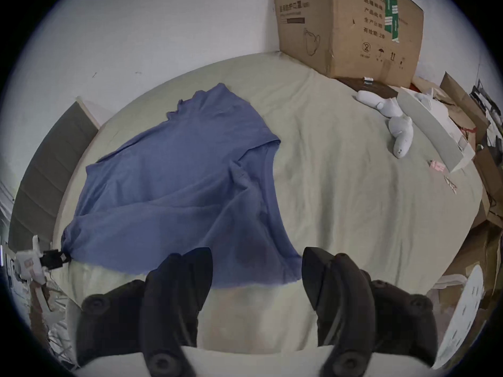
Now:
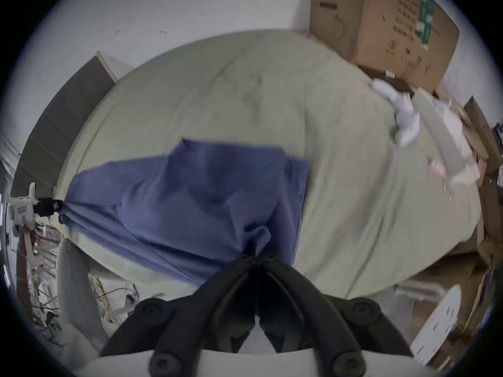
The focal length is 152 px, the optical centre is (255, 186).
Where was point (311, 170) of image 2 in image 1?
[325, 210]
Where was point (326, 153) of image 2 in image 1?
[335, 186]
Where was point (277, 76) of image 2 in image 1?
[265, 106]
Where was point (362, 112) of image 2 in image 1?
[358, 131]
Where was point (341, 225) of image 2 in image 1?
[365, 261]
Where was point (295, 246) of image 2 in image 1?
hidden
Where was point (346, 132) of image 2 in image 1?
[349, 157]
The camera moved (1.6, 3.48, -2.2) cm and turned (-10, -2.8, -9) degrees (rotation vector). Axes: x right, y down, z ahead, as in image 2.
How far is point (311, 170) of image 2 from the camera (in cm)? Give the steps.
Match in image 1: (325, 210)
Lens distortion: too large to triangulate
Estimated depth ≈ 19.2 cm
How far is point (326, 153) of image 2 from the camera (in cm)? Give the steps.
Match in image 1: (335, 186)
Lens distortion: too large to triangulate
Estimated depth ≈ 20.1 cm
